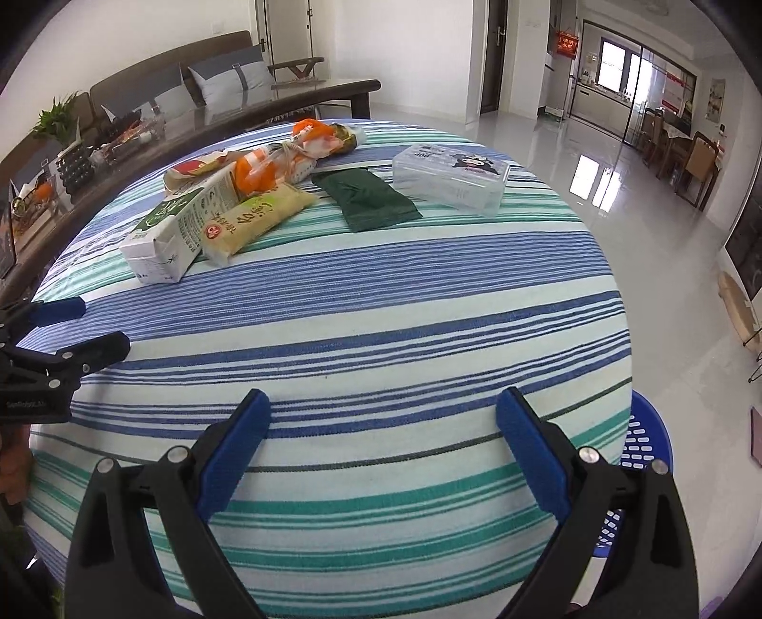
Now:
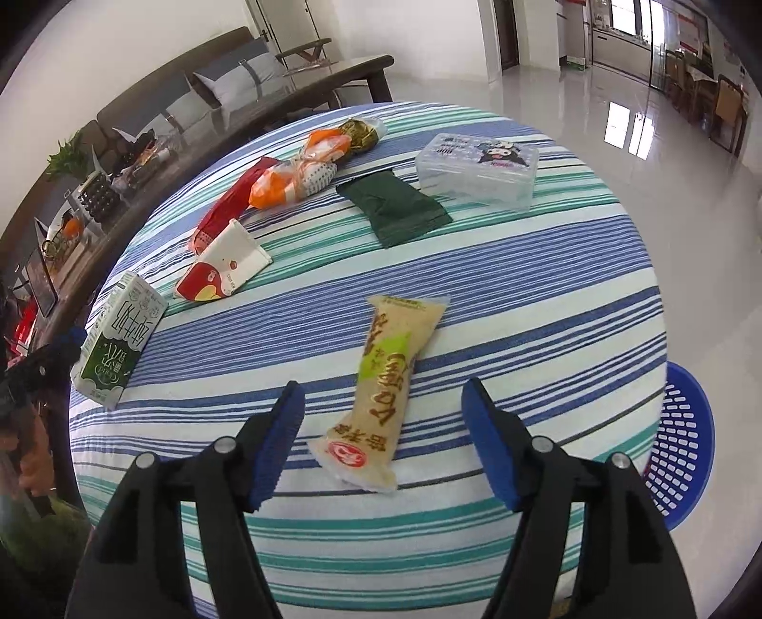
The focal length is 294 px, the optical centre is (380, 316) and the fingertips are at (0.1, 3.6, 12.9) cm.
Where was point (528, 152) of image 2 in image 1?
[500, 165]
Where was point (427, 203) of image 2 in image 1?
[399, 198]
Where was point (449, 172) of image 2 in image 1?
[424, 173]
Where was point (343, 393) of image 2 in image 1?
[299, 360]
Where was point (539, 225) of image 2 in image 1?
[505, 229]
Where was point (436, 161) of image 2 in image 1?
[413, 161]
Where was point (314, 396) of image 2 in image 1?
[271, 361]
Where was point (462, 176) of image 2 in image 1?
[436, 178]
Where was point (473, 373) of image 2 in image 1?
[440, 347]
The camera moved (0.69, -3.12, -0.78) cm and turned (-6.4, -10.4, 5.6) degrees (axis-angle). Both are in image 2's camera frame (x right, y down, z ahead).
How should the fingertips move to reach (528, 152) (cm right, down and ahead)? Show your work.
In image 1: (500, 165)
Lens distortion: noticeable, but triangulation still works here
Corrected for the turn = (500, 165) rotated by (6.4, 10.4, -5.6) degrees = (560, 87)
Shift in y = 87 - 152 = -65 px
Pixels from centre = 87 - 316 = -229 px
Depth = (focal length * move down - pixels from centre * move ahead) / shift = (294 * (-3.12) - (-229) * (-0.78)) / (-65) = (-917.28 - 178.62) / (-65) = -1095.9 / (-65) = 16.9 cm
Right of the camera ~ 10.7 cm
Down from the camera ~ -11.9 cm
Offset = (right, down, depth) - fingertips = (10.7, -11.9, 16.9) - (0.1, 3.6, 12.9) = (10.6, -15.5, 4.0) cm
Would closing now pinch that exact spot? no
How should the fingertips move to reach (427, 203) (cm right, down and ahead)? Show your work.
In image 1: (399, 198)
Lens distortion: small
Corrected for the turn = (399, 198) rotated by (6.4, 10.4, -5.6) degrees = (442, 150)
Shift in y = 150 - 203 = -53 px
Pixels from centre = 150 - 316 = -166 px
Depth = (focal length * move down - pixels from centre * move ahead) / shift = (294 * (-3.12) - (-166) * (-0.78)) / (-53) = (-917.28 - 129.48) / (-53) = -1046.76 / (-53) = 19.8 cm
Right of the camera ~ 3.4 cm
Down from the camera ~ -8.1 cm
Offset = (right, down, depth) - fingertips = (3.4, -8.1, 19.8) - (0.1, 3.6, 12.9) = (3.3, -11.7, 6.9) cm
Would closing now pinch that exact spot? no
